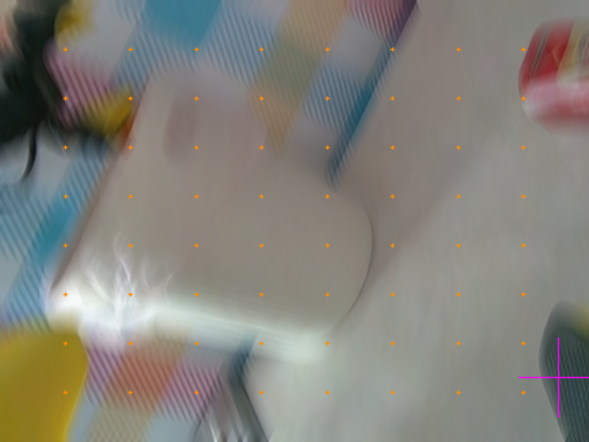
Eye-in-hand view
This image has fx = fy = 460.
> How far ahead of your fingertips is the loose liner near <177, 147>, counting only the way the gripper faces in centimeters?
32
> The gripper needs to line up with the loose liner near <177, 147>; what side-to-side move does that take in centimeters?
left: 12
